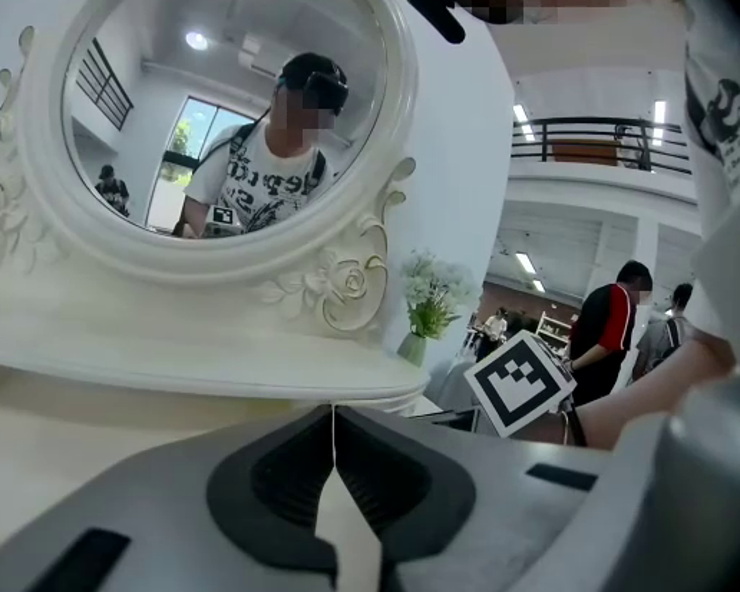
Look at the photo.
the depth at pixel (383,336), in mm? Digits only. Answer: 414
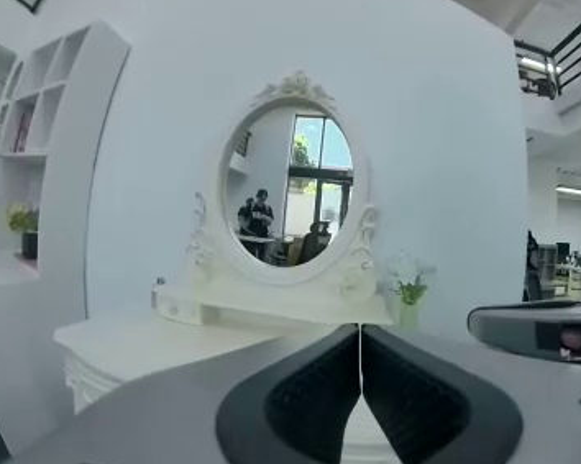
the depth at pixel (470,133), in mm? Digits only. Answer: 694
